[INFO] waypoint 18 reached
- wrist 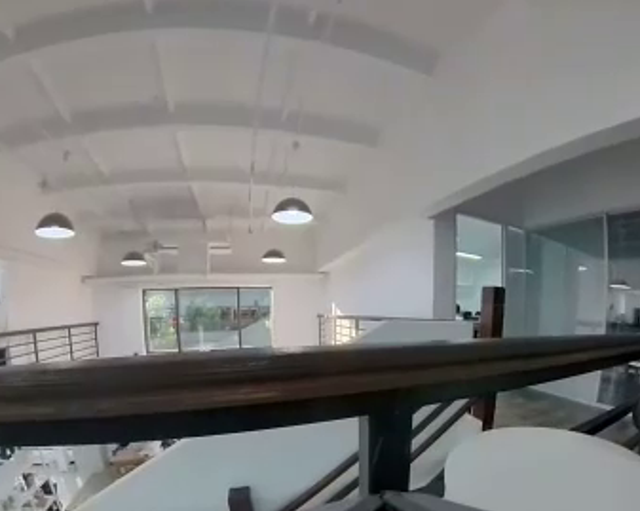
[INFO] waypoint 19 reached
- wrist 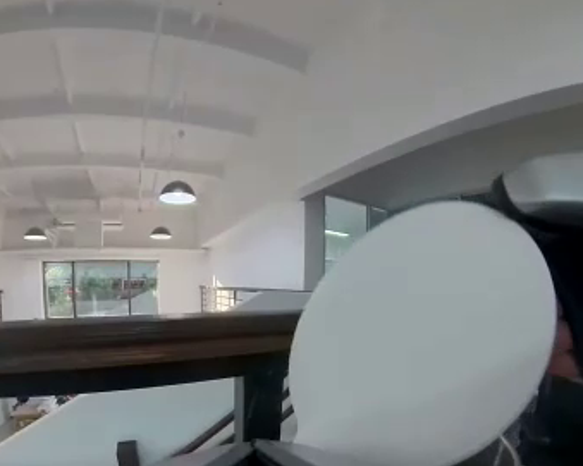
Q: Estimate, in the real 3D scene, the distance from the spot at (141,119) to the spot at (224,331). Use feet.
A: 14.3
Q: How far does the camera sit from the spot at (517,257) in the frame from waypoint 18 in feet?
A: 12.2
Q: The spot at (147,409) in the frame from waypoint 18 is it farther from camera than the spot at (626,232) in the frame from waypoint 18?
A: no
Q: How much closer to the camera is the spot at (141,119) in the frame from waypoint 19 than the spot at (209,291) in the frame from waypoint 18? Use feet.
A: 6.9
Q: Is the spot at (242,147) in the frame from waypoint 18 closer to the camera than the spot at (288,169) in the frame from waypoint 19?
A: no
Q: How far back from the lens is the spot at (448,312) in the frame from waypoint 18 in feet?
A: 10.3
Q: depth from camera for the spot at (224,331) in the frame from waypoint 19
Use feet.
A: 0.9
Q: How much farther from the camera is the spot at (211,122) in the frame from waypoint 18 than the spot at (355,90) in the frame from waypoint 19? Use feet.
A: 4.7
